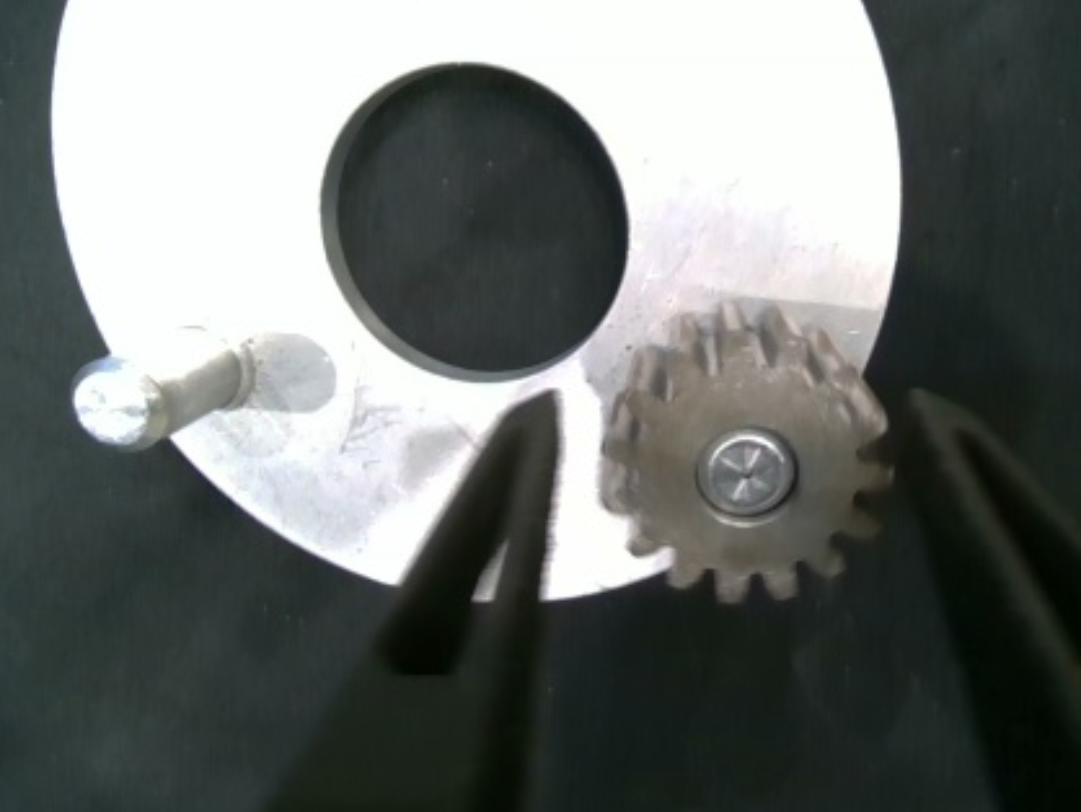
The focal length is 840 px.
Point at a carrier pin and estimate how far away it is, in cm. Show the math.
Pixel: (200, 386)
Edges: (145, 351), (182, 429)
Size in the image = √((182 − 145)² + (429 − 351)²) = 86 px
Physical size ≈ 1.4 cm
Depth = focal length × physical size ÷ size in the image = 840 × 1.4 ÷ 86 = 13.7 cm
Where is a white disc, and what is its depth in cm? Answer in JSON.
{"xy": [774, 146], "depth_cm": 13.3}
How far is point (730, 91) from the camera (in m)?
0.131
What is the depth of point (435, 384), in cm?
15.0
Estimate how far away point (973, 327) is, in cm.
15.0
